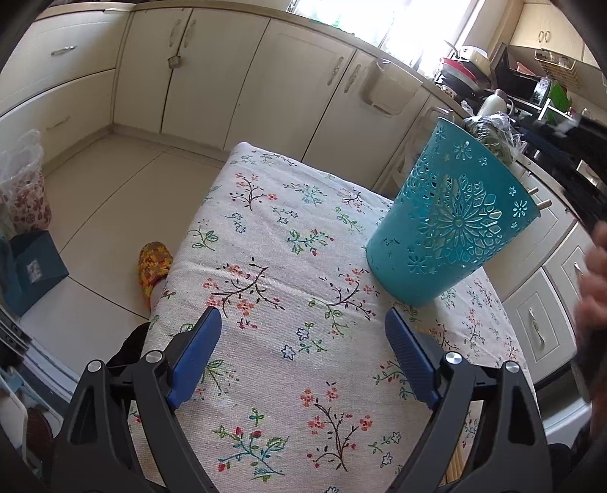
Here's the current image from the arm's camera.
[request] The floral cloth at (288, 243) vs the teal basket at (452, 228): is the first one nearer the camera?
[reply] No.
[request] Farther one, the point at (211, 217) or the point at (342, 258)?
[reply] The point at (342, 258).
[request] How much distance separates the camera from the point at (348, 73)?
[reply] About 73.9 cm.
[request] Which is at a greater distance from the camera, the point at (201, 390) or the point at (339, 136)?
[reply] The point at (339, 136).
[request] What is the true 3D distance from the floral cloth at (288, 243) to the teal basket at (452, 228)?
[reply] About 13.8 cm.
